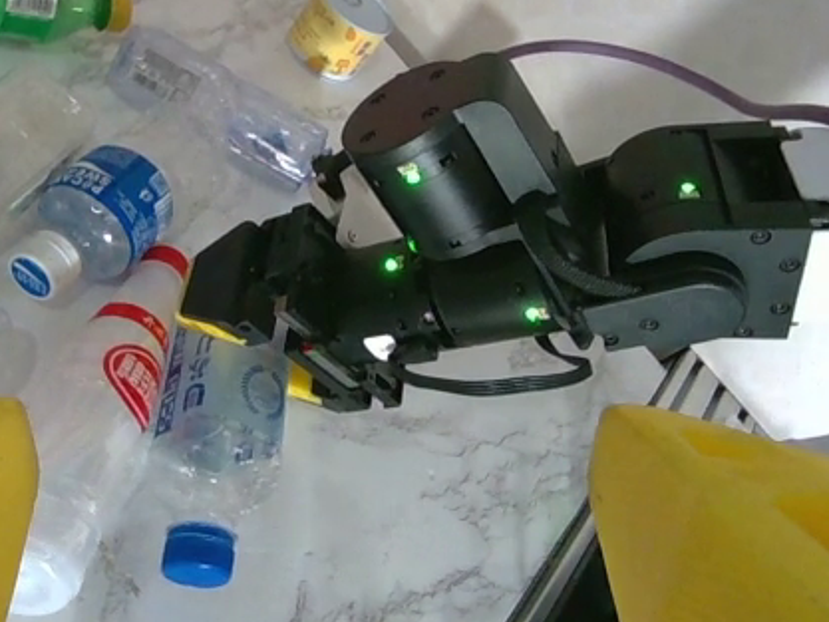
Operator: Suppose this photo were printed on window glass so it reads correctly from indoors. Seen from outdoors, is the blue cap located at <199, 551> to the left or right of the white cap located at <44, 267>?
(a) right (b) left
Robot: (b)
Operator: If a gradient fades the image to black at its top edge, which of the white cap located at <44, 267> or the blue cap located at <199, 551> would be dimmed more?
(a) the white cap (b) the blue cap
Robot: (a)
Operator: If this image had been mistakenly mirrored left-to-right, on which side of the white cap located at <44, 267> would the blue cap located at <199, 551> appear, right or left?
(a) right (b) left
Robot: (b)
